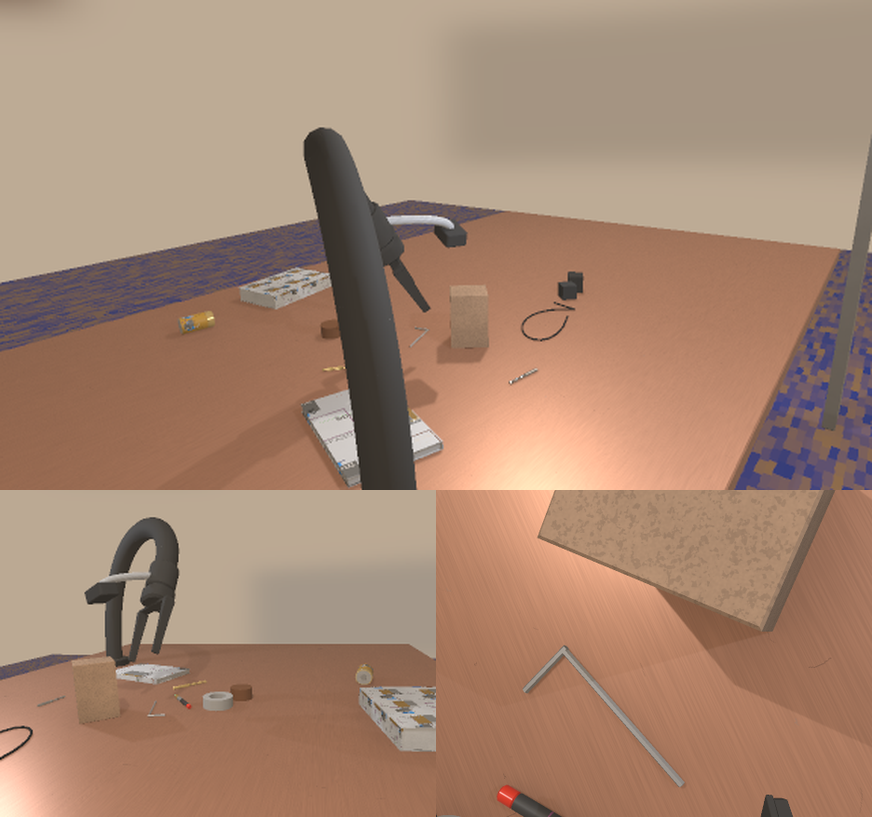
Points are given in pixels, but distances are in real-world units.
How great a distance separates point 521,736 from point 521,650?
0.040 m

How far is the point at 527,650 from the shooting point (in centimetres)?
22.2

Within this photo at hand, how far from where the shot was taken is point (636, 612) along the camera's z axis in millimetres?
207

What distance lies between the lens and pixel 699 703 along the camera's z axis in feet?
0.661

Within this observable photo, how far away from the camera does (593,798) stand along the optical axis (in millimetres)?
216

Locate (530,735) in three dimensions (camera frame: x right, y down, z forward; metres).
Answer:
(-0.058, 0.038, 0.223)

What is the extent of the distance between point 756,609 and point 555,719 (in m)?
0.145

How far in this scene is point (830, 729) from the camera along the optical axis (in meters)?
0.188

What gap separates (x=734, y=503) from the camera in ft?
0.320

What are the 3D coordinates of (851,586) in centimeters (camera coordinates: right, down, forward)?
(7.7, -2.6, 18.3)

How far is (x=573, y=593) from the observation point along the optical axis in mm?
215

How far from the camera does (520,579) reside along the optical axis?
0.727ft

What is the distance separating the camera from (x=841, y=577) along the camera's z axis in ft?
0.605

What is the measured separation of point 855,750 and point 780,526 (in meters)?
0.123

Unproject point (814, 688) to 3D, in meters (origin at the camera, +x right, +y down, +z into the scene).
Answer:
(0.064, 0.014, 0.189)
